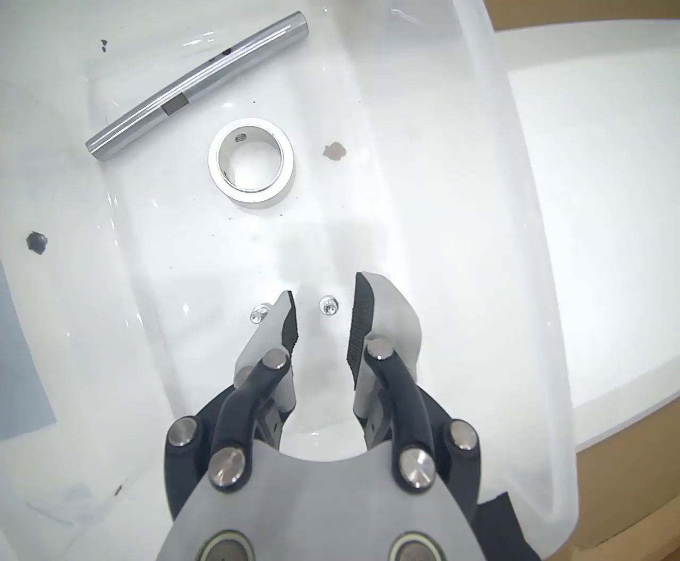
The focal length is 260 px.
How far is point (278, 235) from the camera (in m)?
0.166
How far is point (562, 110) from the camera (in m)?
0.174
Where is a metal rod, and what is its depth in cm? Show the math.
Position in the image: (196, 87)
Edge pixels: (189, 72), (203, 95)
Apparent span = √((203 - 189)² + (95 - 72)²) = 27 px
Real span ≈ 1.5 cm
Distance = focal length × real span / apparent span = 260 × 1.5 / 27 = 14.4 cm
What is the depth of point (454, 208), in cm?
17.2
